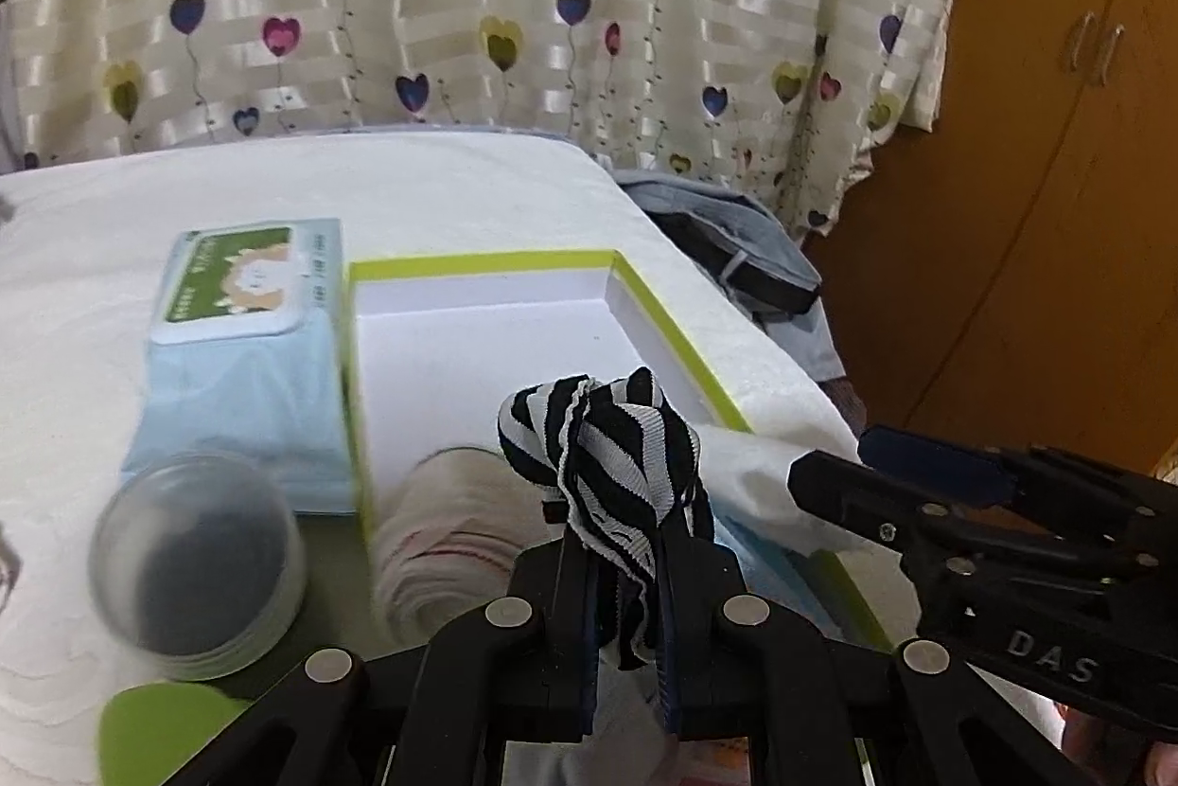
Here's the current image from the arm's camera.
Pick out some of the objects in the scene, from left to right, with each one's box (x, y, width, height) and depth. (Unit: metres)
clear plastic cup: [88, 453, 219, 228]; 0.121 m
blue wet wipes pack: [121, 219, 236, 295]; 0.170 m
rolled beige sock: [369, 448, 180, 199]; 0.137 m
gray fabric bag: [613, 170, 232, 213]; 0.770 m

